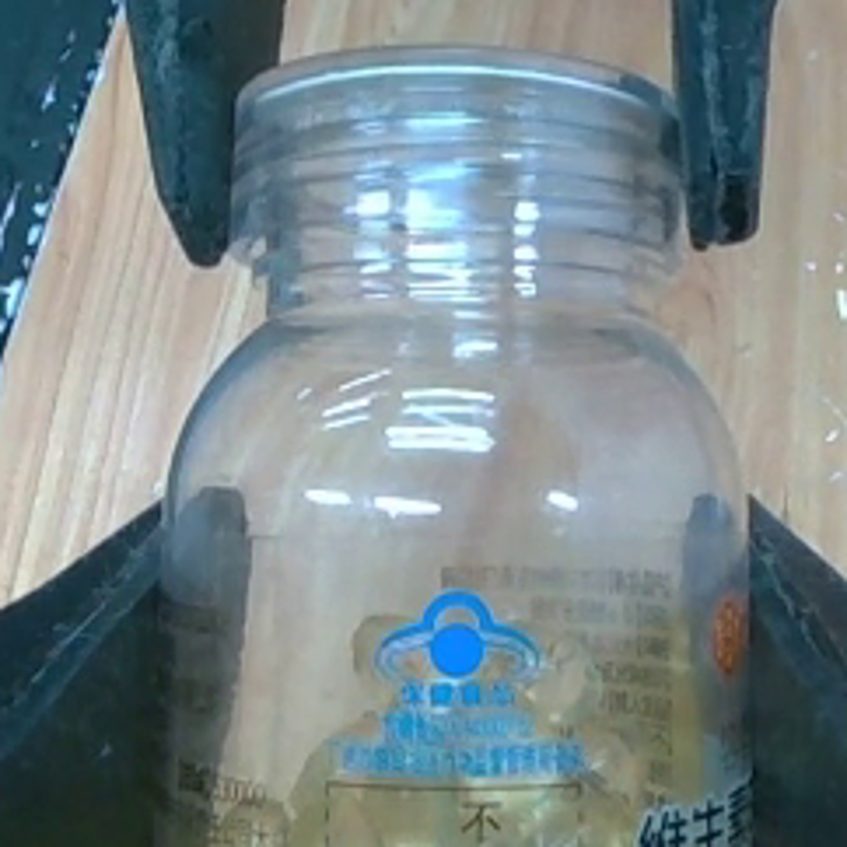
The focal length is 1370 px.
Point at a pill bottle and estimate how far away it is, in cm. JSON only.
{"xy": [453, 820], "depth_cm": 9.2}
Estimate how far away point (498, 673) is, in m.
0.09
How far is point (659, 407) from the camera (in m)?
0.10
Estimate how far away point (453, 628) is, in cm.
9.4
